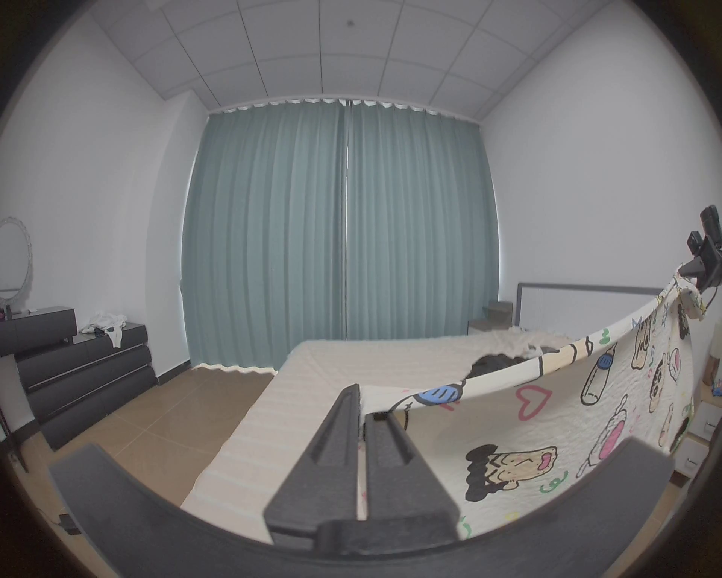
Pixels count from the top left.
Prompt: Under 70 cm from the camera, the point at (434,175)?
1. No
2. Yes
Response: 1

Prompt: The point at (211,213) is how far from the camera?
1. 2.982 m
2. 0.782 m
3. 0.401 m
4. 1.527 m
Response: 4

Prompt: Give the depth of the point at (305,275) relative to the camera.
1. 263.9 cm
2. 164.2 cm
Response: 2

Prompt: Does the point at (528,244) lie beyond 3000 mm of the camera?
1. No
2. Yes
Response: 1

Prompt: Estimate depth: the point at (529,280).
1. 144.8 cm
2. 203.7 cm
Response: 1

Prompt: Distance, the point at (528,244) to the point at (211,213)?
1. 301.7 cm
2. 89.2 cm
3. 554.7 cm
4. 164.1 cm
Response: 1

